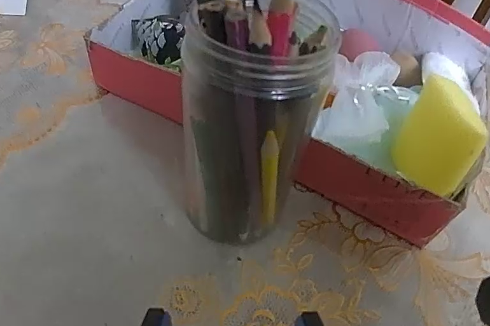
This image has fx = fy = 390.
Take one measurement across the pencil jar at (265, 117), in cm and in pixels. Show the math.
Actual size ≈ 5.5 cm
Edge pixels: (183, 119), (315, 117)
Apparent size = √((315 - 183)² + (119 - 117)²) = 132 px
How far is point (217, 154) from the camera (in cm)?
16.2
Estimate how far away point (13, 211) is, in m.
0.230
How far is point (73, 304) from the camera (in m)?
0.207
